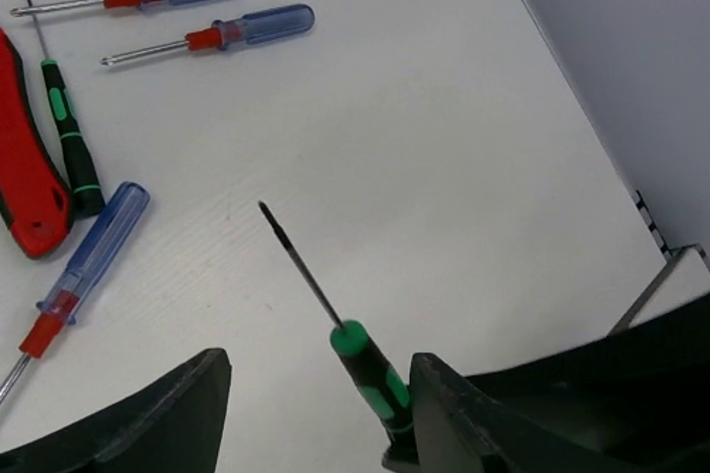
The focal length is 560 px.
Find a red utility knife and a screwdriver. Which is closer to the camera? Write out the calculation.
Red utility knife: pixel (31, 197), depth ~ 31.0 cm
Screwdriver: pixel (271, 24), depth ~ 39.7 cm
Depths: 31.0 < 39.7
Answer: red utility knife
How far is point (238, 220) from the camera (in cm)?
38.4
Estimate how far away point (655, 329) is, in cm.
14.9
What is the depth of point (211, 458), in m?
0.135
